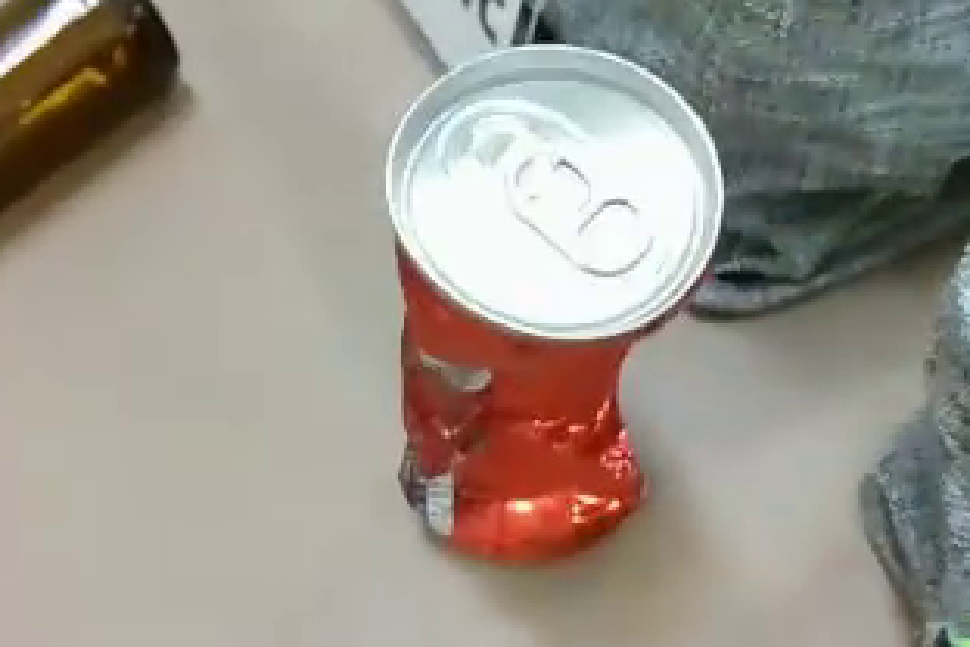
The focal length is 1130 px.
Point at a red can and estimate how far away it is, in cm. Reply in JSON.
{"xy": [542, 328], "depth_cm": 16.0}
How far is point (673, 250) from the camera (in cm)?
16.4
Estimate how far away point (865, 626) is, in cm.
24.0
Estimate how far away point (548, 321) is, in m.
0.160
